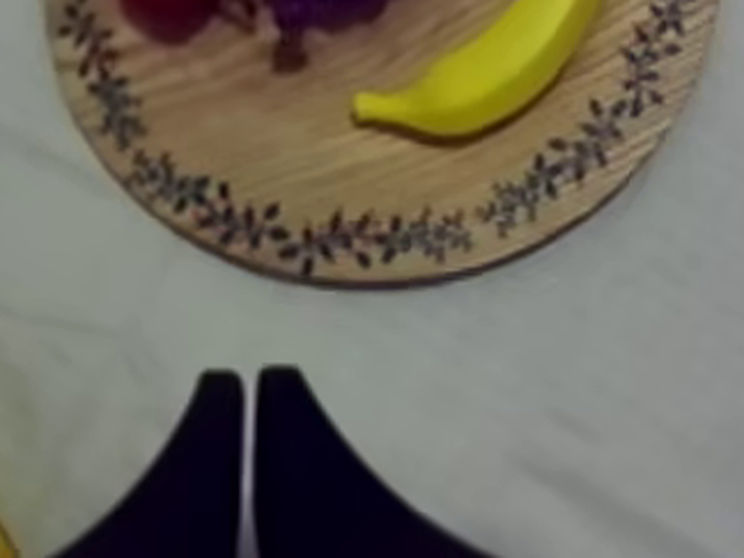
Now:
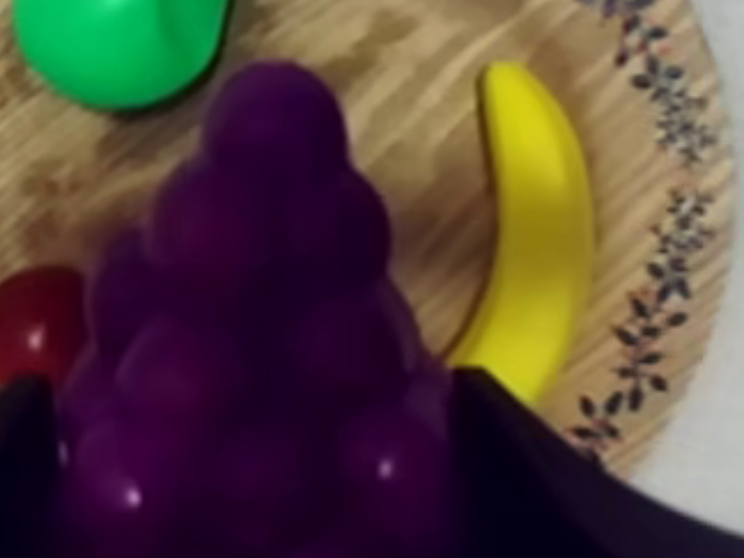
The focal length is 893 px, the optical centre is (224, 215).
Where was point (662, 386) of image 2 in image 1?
[659, 101]
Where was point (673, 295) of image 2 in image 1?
[670, 30]
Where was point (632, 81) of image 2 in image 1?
out of view
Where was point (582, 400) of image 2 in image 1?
[591, 102]
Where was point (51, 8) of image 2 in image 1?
out of view
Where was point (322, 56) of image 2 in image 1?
out of view
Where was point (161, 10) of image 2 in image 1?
out of view
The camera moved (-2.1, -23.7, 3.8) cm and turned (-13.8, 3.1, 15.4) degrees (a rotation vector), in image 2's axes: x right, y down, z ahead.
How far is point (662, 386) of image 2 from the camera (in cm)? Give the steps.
In image 1: (659, 101)
Lens distortion: too large to triangulate
Estimated depth: about 29.0 cm
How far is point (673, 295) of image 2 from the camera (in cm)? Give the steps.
In image 1: (670, 30)
Lens distortion: too large to triangulate
Estimated depth: about 28.5 cm
